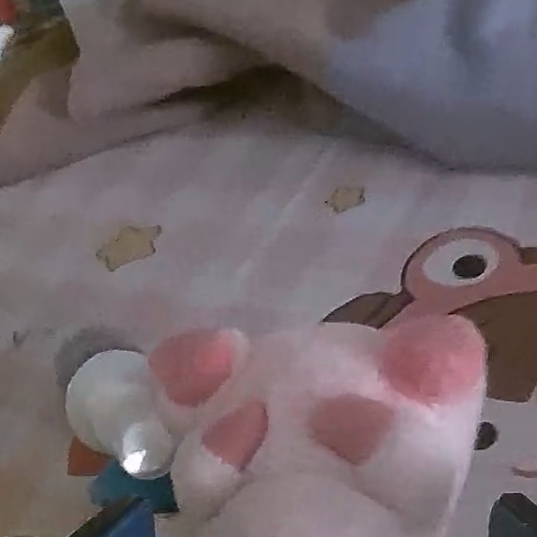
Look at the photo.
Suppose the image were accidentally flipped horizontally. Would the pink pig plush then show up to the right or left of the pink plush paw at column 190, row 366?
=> Left.
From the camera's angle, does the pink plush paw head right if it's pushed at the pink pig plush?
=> Yes.
